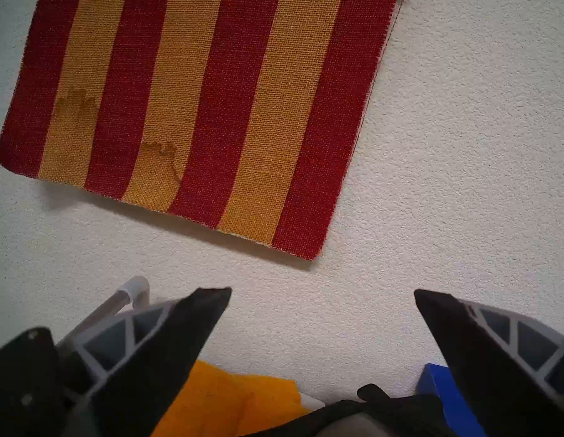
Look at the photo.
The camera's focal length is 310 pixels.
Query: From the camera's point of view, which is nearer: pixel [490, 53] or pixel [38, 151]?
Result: pixel [490, 53]
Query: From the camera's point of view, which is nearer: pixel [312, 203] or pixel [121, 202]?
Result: pixel [312, 203]
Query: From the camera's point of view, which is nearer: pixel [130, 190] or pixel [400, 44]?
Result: pixel [400, 44]
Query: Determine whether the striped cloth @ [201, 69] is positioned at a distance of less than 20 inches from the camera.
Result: Yes
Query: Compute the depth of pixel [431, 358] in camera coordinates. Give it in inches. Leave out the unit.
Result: 11.9
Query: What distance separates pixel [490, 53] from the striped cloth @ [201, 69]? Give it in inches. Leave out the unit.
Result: 9.9
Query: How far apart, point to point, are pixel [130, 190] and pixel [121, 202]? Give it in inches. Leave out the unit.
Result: 1.5
